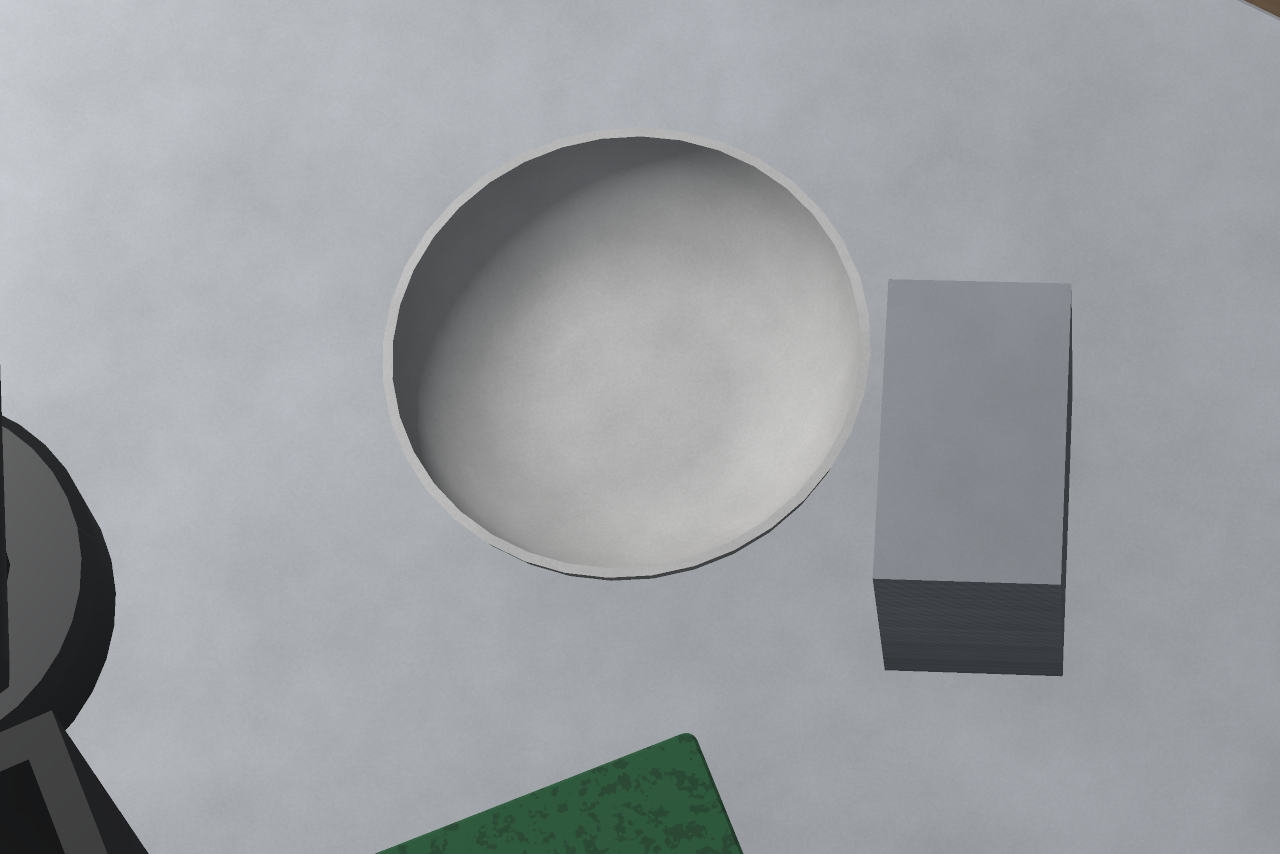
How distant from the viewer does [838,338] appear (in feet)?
4.34

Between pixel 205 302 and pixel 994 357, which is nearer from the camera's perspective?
pixel 994 357

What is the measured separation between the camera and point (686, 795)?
125.8 centimetres

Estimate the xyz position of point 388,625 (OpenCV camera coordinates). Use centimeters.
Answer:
(-7.6, 6.0, 132.5)

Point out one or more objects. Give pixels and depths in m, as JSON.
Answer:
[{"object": "block", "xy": [974, 477], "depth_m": 1.242}]

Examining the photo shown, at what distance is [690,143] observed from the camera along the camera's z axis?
133.5cm

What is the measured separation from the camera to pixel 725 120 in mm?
1380

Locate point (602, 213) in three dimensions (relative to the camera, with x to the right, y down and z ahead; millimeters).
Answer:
(-12, -66, 1355)

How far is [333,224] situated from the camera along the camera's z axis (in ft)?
4.53

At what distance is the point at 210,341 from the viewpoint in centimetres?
136.8

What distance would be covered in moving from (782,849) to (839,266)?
0.18 m

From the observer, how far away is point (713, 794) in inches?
49.49

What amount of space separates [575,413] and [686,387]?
1.38 inches

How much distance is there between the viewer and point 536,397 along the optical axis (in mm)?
1345

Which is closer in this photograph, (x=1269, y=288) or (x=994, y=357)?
(x=994, y=357)

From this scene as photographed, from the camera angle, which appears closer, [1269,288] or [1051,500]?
[1051,500]

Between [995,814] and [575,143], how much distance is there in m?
0.24

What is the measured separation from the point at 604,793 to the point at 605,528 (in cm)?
9.7
